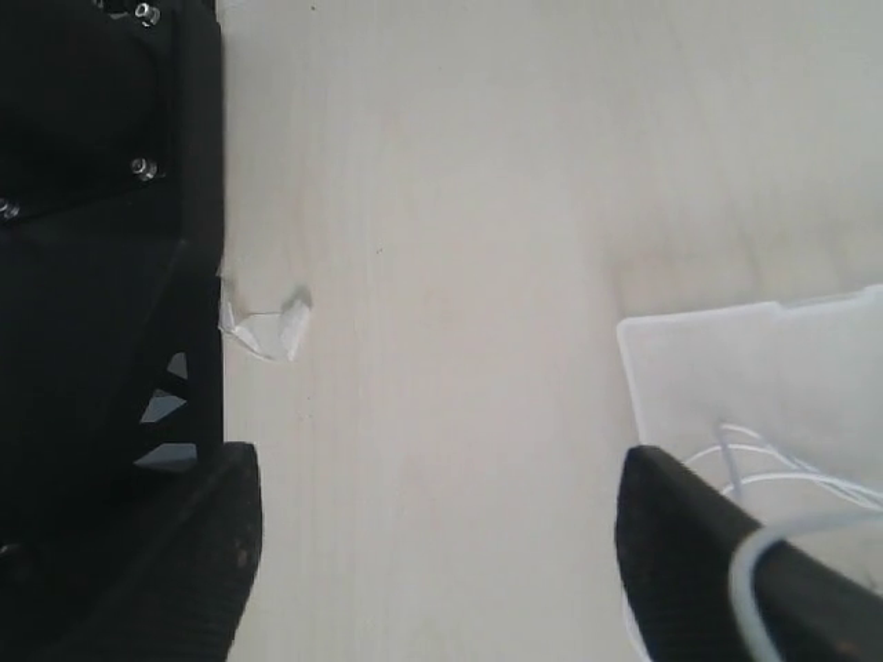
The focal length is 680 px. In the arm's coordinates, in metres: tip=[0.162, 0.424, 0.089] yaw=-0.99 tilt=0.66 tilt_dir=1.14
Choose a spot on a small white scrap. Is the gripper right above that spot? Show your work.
Small white scrap: pixel (271, 337)
Spot straight below the gripper: (557, 464)
Gap right in the image ~ -0.113 m
Gap up in the image ~ 0.045 m
Image right, in the arm's axes = (cos(yaw), sin(yaw)) = (cos(-0.99), sin(-0.99)) = (0.549, -0.836)
Image up, in the arm's axes = (-sin(yaw), cos(yaw)) = (0.836, 0.549)
Move = gap right * image right + gap up * image up = -0.113 * (0.549, -0.836) + 0.045 * (0.836, 0.549) = (-0.024, 0.119) m
Goal = tip + move = (0.162, 0.424) + (-0.024, 0.119) = (0.138, 0.543) m
Length of the move = sqrt((-0.024)**2 + 0.119**2) = 0.121 m
Lined up (within 0.02 m)? 0.121 >= 0.02, so no
